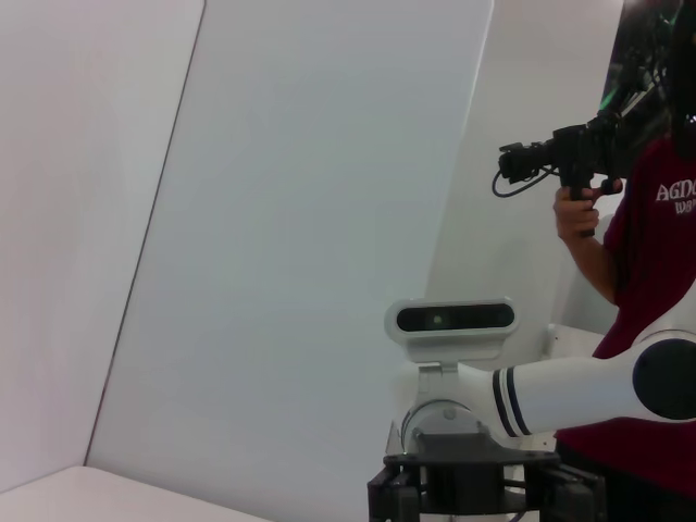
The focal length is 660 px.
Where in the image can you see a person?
[642,228]

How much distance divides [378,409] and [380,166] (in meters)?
0.321

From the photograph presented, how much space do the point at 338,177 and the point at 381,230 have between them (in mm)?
92

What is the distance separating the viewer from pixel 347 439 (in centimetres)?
85.3

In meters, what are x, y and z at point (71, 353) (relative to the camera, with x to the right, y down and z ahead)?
(-0.317, 0.106, 0.787)

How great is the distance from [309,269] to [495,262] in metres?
1.048

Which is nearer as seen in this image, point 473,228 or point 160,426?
point 160,426

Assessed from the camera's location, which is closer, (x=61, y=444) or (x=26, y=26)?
(x=26, y=26)

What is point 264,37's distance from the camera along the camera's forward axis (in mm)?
917

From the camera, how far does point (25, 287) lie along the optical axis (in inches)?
26.48

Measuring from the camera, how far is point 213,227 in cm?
89.0

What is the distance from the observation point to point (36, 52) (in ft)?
1.987

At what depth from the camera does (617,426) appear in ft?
3.287

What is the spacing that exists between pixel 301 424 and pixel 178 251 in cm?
28.1

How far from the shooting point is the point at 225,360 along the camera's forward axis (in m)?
0.872

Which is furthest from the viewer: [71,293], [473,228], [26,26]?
[473,228]

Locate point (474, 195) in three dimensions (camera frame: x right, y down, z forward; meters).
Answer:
(0.372, -0.191, 1.838)

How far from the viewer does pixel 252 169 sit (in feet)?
2.943
